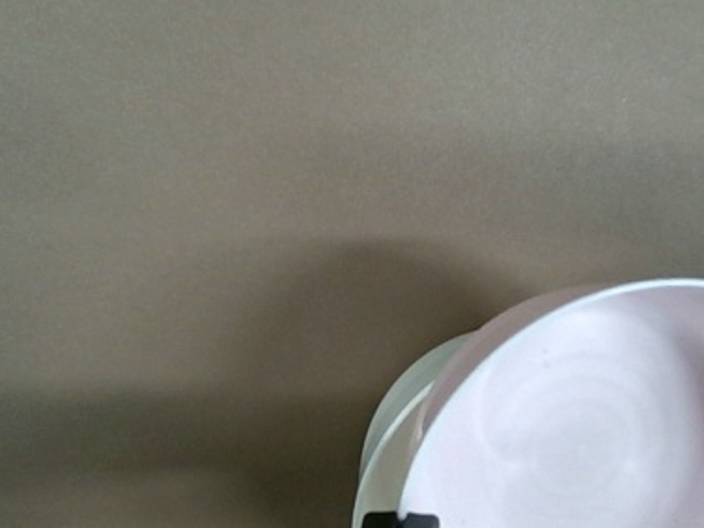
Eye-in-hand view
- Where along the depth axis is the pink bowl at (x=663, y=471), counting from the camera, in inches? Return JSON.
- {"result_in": 8}
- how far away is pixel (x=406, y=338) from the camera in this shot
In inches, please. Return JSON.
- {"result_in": 9}
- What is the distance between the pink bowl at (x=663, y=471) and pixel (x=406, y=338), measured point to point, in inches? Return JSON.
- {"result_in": 3}
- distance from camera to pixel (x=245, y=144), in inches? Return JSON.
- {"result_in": 8}
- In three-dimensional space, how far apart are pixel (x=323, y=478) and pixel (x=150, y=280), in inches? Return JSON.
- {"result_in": 3}
